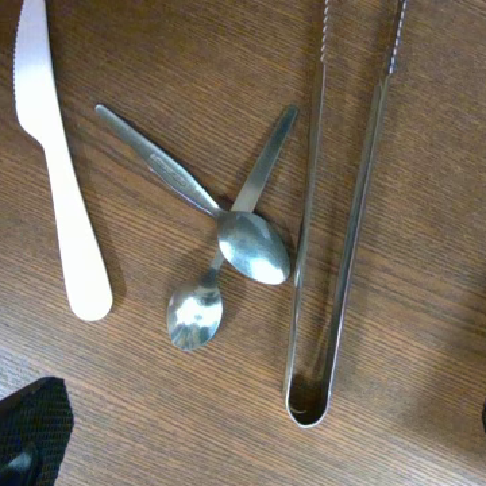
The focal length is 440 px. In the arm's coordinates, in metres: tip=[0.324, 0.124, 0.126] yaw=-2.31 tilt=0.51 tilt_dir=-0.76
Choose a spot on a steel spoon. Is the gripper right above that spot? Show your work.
Steel spoon: at (250, 242)
Spot straight below the gripper: (275, 322)
Error right in the image ~ -0.012 m
Error up in the image ~ 0.042 m
Image right, in the arm's axes = (cos(yaw), sin(yaw)) = (cos(-2.31), sin(-2.31)) = (-0.674, -0.739)
Image up, in the arm's axes = (-sin(yaw), cos(yaw)) = (0.739, -0.674)
Move = error right * image right + error up * image up = -0.012 * (-0.674, -0.739) + 0.042 * (0.739, -0.674) = (0.039, -0.019) m
Target = tip + move = (0.324, 0.124) + (0.039, -0.019) = (0.363, 0.105) m
Distance to move = sqrt(0.039**2 + (-0.019)**2) = 0.043 m
Lined up (within 0.02 m)? 0.043 >= 0.02, so no
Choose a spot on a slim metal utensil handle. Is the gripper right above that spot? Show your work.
Slim metal utensil handle: at (308, 417)
Spot straight below the gripper: (275, 322)
Error right in the image ~ 0.018 m
Error up in the image ~ -0.050 m
Image right, in the arm's axes = (cos(yaw), sin(yaw)) = (cos(-2.31), sin(-2.31)) = (-0.674, -0.739)
Image up, in the arm's axes = (-sin(yaw), cos(yaw)) = (0.739, -0.674)
Move = error right * image right + error up * image up = 0.018 * (-0.674, -0.739) + (-0.050) * (0.739, -0.674) = (-0.049, 0.020) m
Target = tip + move = (0.324, 0.124) + (-0.049, 0.020) = (0.275, 0.144) m
Distance to move = sqrt((-0.049)**2 + 0.020**2) = 0.053 m
Lined up (within 0.02 m)? 0.053 >= 0.02, so no
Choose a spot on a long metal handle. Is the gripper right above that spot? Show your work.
Long metal handle: at (178, 180)
Spot straight below the gripper: (275, 322)
Error right in the image ~ -0.051 m
Error up in the image ~ 0.074 m
Image right, in the arm's axes = (cos(yaw), sin(yaw)) = (cos(-2.31), sin(-2.31)) = (-0.674, -0.739)
Image up, in the arm's axes = (-sin(yaw), cos(yaw)) = (0.739, -0.674)
Move = error right * image right + error up * image up = -0.051 * (-0.674, -0.739) + 0.074 * (0.739, -0.674) = (0.089, -0.012) m
Target = tip + move = (0.324, 0.124) + (0.089, -0.012) = (0.413, 0.112) m
Distance to move = sqrt(0.089**2 + (-0.012)**2) = 0.090 m
Lined up (within 0.02 m)? 0.090 >= 0.02, so no
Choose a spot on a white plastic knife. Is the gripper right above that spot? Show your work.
White plastic knife: at (38, 110)
Spot straight below the gripper: (275, 322)
Error right in the image ~ -0.124 m
Error up in the image ~ 0.110 m
Image right, in the arm's axes = (cos(yaw), sin(yaw)) = (cos(-2.31), sin(-2.31)) = (-0.674, -0.739)
Image up, in the arm's axes = (-sin(yaw), cos(yaw)) = (0.739, -0.674)
Move = error right * image right + error up * image up = -0.124 * (-0.674, -0.739) + 0.110 * (0.739, -0.674) = (0.165, 0.017) m
Target = tip + move = (0.324, 0.124) + (0.165, 0.017) = (0.489, 0.141) m
Distance to move = sqrt(0.165**2 + 0.017**2) = 0.166 m
Lined up (within 0.02 m)? 0.166 >= 0.02, so no
